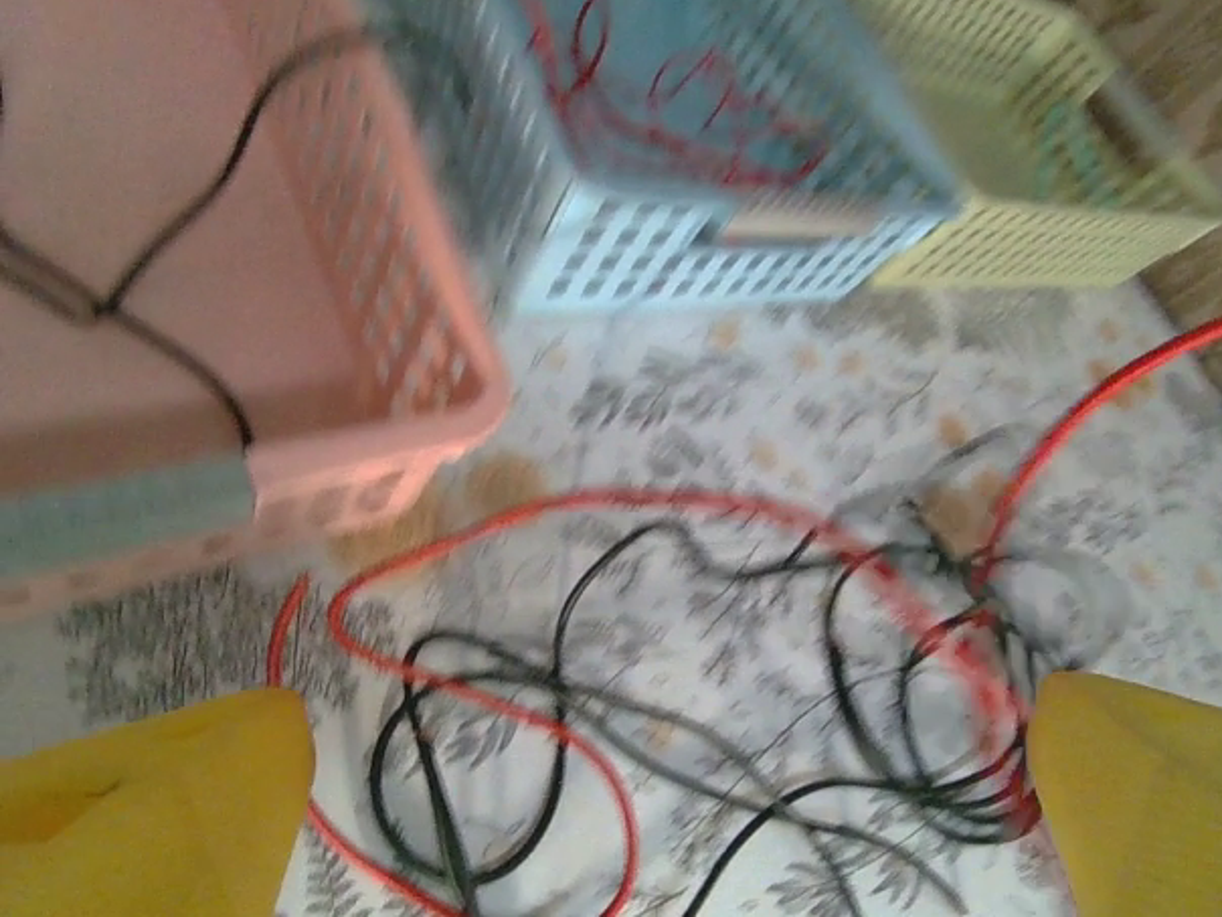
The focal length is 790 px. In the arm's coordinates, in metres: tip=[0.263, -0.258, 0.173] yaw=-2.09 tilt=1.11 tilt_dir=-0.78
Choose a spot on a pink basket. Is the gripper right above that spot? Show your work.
Pink basket: pixel (316, 288)
Where the gripper would land: (401, 856)
Error right in the picture ~ -0.061 m
Error up in the picture ~ 0.177 m
Picture right, in the arm's axes = (cos(yaw), sin(yaw)) = (cos(-2.09), sin(-2.09)) = (-0.496, -0.868)
Picture up, in the arm's axes = (-sin(yaw), cos(yaw)) = (0.868, -0.496)
Move = error right * picture right + error up * picture up = -0.061 * (-0.496, -0.868) + 0.177 * (0.868, -0.496) = (0.184, -0.035) m
New position = tip + move = (0.263, -0.258) + (0.184, -0.035) = (0.447, -0.293) m
Distance to move = sqrt(0.184**2 + (-0.035)**2) = 0.187 m
Lined up (within 0.02 m)? 0.187 >= 0.02, so no
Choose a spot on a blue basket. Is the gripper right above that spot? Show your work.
Blue basket: pixel (587, 233)
Where the gripper would land: (401, 856)
Error right in the picture ~ 0.020 m
Error up in the picture ~ 0.190 m
Picture right, in the arm's axes = (cos(yaw), sin(yaw)) = (cos(-2.09), sin(-2.09)) = (-0.496, -0.868)
Picture up, in the arm's axes = (-sin(yaw), cos(yaw)) = (0.868, -0.496)
Move = error right * picture right + error up * picture up = 0.020 * (-0.496, -0.868) + 0.190 * (0.868, -0.496) = (0.155, -0.112) m
New position = tip + move = (0.263, -0.258) + (0.155, -0.112) = (0.418, -0.370) m
Distance to move = sqrt(0.155**2 + (-0.112)**2) = 0.191 m
Lined up (within 0.02 m)? 0.191 >= 0.02, so no
